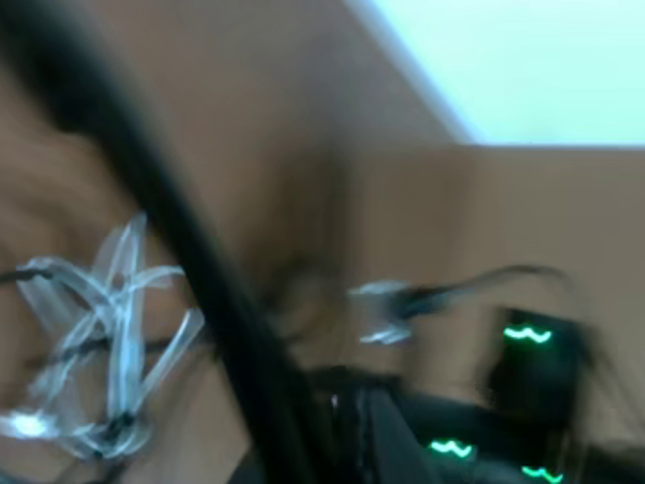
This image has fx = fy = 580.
<question>Compare point x=620, y=357 with point x=352, y=45: which one is closer to the camera?</question>
<answer>Point x=352, y=45.</answer>
<question>checking depth order, point x=412, y=474 or point x=452, y=328 nearer the camera?</question>
<answer>Point x=412, y=474.</answer>
<question>Estimate the depth separation of point x=619, y=142 relative to point x=29, y=354. In inches, please.</question>
<answer>22.6 inches.</answer>
<question>Tell me the distance between point x=412, y=474 and point x=29, y=354. In inches, please.</question>
<answer>12.2 inches.</answer>
<question>In this image, is point x=117, y=327 over 27 inches away from the camera? Write 1 for yes and 0 for no.</question>
<answer>0</answer>
<question>Next, the distance between point x=452, y=328 and point x=620, y=357. In inches, please.</question>
<answer>10.2 inches.</answer>
<question>Point x=117, y=327 to point x=619, y=142, how far (inches)?</question>
<answer>32.3 inches.</answer>
